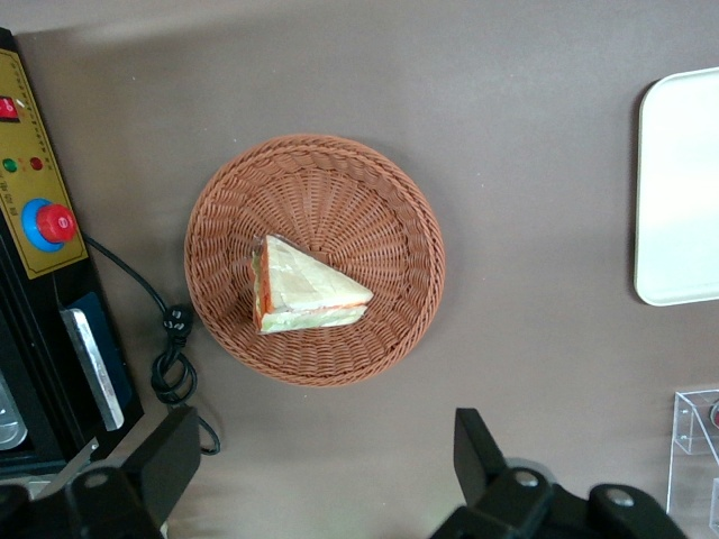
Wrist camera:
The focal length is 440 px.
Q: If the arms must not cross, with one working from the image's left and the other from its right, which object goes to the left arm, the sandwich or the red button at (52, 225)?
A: The red button.
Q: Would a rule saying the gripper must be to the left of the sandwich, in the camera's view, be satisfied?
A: No.
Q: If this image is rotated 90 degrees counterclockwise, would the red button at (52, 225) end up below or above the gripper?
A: Below.
